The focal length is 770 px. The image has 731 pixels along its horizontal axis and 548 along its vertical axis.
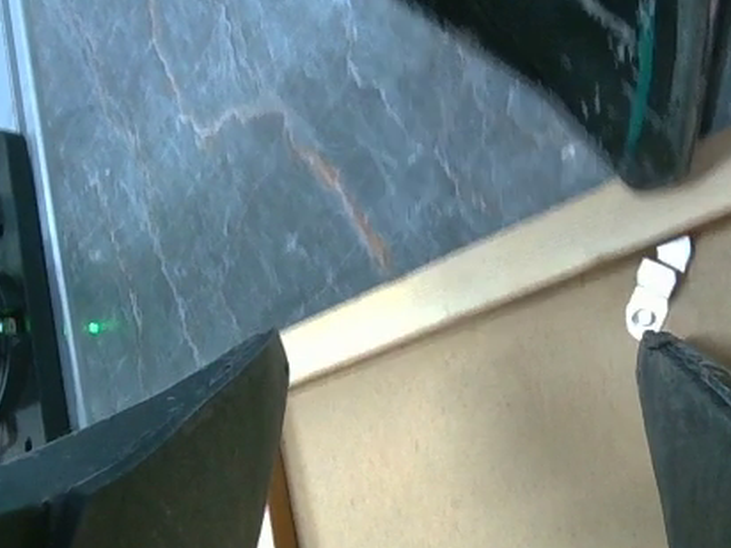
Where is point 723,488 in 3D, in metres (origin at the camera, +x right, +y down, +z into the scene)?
(0.046, 0.028, 0.095)

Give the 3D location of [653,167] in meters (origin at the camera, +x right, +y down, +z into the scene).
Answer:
(0.053, -0.019, 0.134)

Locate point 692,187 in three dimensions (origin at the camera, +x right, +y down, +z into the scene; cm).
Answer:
(6.3, -1.7, 14.0)

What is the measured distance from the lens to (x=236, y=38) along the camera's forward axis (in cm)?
27.6

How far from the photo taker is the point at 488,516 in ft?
0.579

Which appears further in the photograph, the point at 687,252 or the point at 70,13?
the point at 70,13

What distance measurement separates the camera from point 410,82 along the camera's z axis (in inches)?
8.56

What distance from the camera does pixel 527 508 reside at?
0.555ft

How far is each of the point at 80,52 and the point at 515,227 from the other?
25.7 cm

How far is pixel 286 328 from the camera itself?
0.246 metres

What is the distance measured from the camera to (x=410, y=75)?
218mm

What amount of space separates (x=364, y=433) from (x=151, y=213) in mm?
143

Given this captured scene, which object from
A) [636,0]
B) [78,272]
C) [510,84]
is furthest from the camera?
[78,272]

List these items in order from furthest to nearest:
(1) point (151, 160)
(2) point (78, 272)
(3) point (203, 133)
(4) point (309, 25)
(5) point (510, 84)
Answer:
(2) point (78, 272)
(1) point (151, 160)
(3) point (203, 133)
(4) point (309, 25)
(5) point (510, 84)

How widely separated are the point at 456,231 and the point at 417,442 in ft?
0.182

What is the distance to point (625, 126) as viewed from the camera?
0.129m

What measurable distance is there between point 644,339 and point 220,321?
0.535 feet

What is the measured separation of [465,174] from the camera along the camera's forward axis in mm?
201

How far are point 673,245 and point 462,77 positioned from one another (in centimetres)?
8.2

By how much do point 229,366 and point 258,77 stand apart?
0.536ft

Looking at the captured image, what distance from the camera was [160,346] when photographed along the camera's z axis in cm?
29.4

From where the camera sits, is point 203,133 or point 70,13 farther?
point 70,13

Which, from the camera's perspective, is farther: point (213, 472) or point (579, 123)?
point (579, 123)
